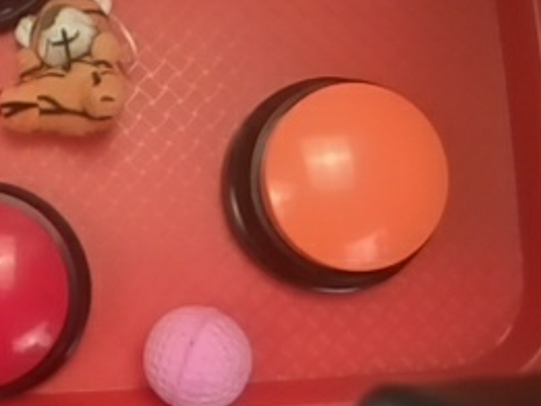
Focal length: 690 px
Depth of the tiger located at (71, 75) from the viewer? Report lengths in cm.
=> 25
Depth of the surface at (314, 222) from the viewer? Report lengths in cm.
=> 26
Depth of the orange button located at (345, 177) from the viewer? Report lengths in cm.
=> 26
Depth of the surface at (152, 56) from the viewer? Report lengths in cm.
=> 28
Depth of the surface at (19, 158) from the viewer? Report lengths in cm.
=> 26
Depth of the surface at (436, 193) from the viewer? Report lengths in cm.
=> 27
